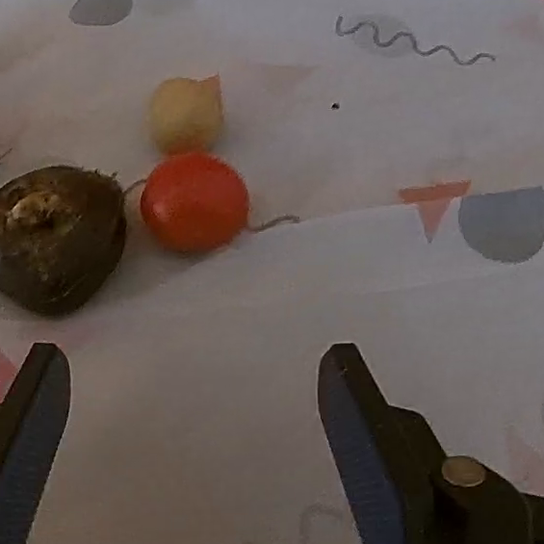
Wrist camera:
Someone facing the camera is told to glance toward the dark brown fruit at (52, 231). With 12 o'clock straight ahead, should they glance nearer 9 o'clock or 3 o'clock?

3 o'clock

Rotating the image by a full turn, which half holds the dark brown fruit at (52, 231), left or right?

left

